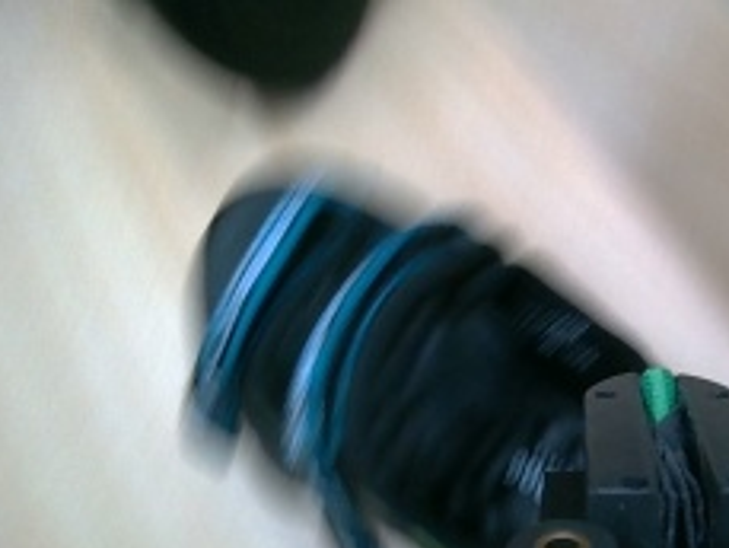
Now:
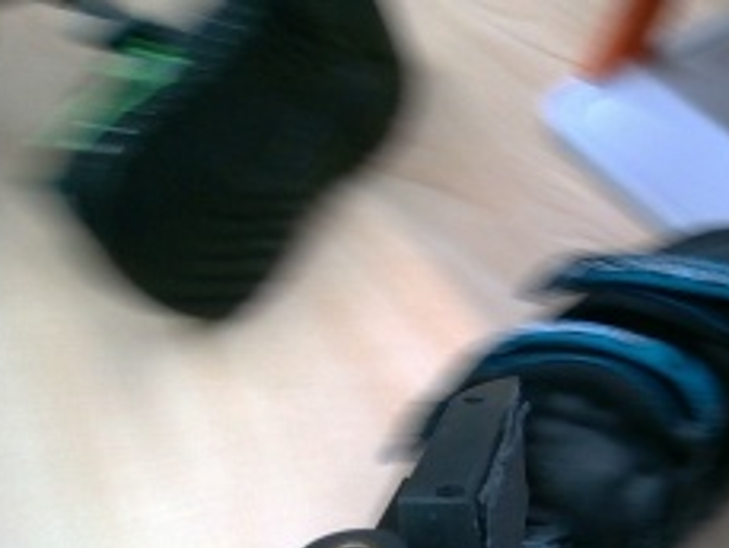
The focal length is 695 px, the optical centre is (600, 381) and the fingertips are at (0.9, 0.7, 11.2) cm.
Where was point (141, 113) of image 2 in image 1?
out of view
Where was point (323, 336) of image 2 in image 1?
[399, 119]
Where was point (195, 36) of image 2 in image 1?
out of view
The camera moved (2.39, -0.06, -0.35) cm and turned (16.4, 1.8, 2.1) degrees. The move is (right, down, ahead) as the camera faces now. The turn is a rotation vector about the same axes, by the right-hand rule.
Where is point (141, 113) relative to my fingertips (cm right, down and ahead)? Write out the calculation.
Same point in image 1: out of view, so can't triangulate
Depth by eye ~ 22.0 cm
Right of the camera ~ -14.7 cm
Down from the camera ~ -8.6 cm
From the fingertips = (right, down, depth) - fingertips = (-14.7, -8.6, 22.0) - (0.9, 0.7, 11.2) = (-15.6, -9.3, 10.8) cm
Would closing now pinch that exact spot? no
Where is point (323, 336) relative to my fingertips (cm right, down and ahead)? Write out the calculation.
Same point in image 1: (399, 119)
Lens distortion: small
Without the rotation = (399, 119) rotated by (-16.4, -1.8, -2.1) degrees = (383, 335)
Shift in x = 383 - 323 = 60 px
Pixels from centre = 383 - 600 = -217 px
Depth = (focal length * move right - pixels from centre * move ahead) / shift = (695 * 2.39 - (-217) * (-0.35)) / 60 = (1661.05 - 75.95) / 60 = 1585.1 / 60 = 26.4 cm
Right of the camera = (x - centre x) * depth / focal length = (323 - 600) * 26.4 / 695 = -10.5 cm
Down from the camera = (y - centre y) * depth / focal length = (336 - 381) * 26.4 / 695 = -1.7 cm
From the fingertips = (right, down, depth) - fingertips = (-10.5, -1.7, 26.4) - (0.9, 0.7, 11.2) = (-11.4, -2.4, 15.2) cm
Would closing now pinch that exact spot? no
